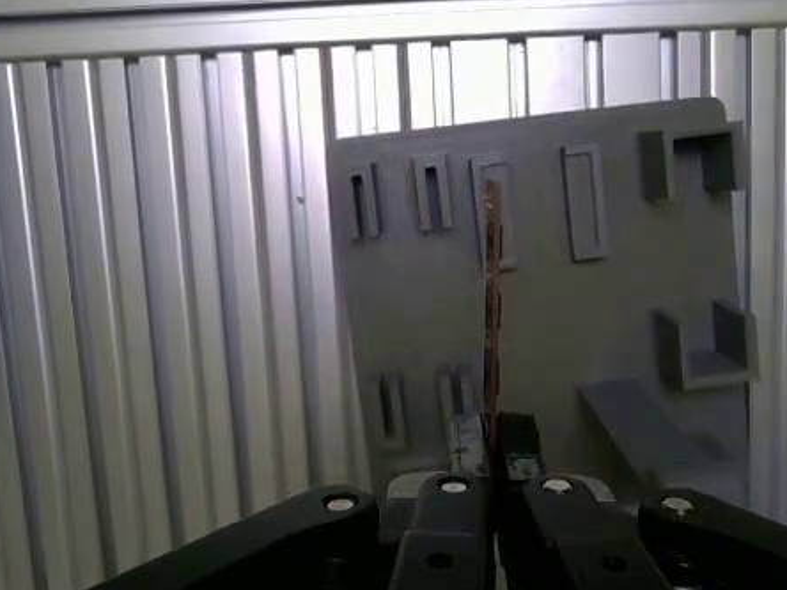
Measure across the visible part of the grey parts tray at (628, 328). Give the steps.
Physical size ≈ 20.7 cm
Edge pixels: (349, 319), (738, 299)
Apparent size = √((738 − 349)² + (319 − 299)²) = 390 px
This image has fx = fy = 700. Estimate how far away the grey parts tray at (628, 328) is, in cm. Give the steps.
Depth = focal length × physical size ÷ apparent size = 700 × 20.7 ÷ 390 = 37.2 cm
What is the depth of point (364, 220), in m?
0.352
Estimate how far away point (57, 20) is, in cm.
35.2
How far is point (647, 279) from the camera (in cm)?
36.7
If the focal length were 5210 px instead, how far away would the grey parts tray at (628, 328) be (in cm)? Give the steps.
Depth = focal length × physical size ÷ apparent size = 5210 × 20.7 ÷ 390 = 276.5 cm
